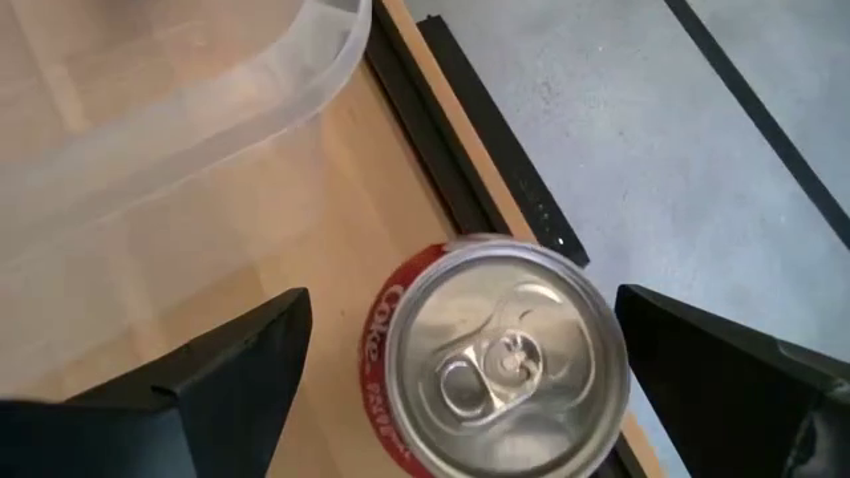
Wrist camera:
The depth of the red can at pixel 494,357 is 93 mm.
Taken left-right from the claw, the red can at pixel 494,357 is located 5 mm right.
